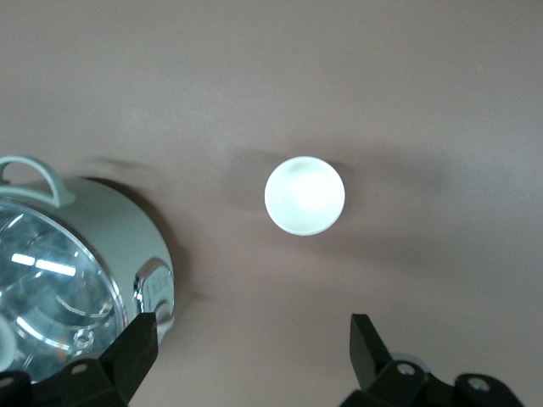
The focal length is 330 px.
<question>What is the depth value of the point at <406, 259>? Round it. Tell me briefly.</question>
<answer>I'd say 41cm.</answer>
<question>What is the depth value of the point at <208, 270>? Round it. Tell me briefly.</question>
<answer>I'd say 43cm.</answer>
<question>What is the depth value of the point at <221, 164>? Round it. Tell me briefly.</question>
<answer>I'd say 40cm.</answer>
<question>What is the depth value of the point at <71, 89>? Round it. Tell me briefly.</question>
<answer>I'd say 40cm.</answer>
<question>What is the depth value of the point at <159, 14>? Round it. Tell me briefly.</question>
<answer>I'd say 38cm.</answer>
